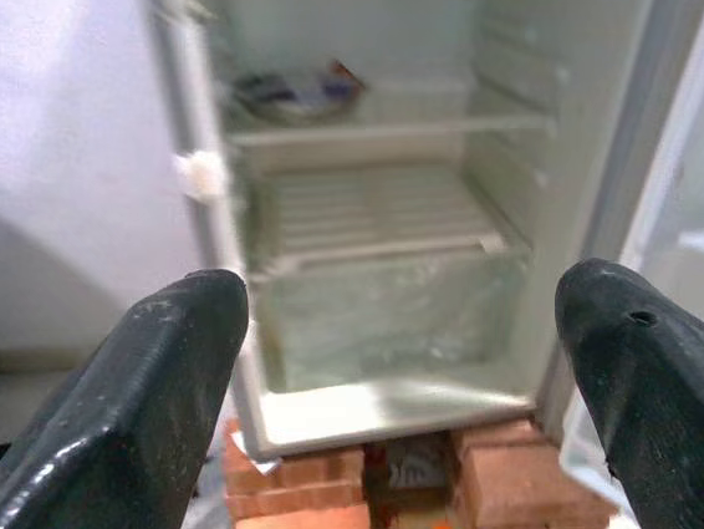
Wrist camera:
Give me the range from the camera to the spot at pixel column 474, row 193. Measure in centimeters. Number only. 75.8
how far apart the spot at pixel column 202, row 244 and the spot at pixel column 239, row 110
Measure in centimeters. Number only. 17.1
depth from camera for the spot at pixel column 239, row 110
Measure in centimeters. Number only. 56.4
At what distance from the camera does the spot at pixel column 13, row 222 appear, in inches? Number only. 36.0
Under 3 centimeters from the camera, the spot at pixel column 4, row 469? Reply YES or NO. NO
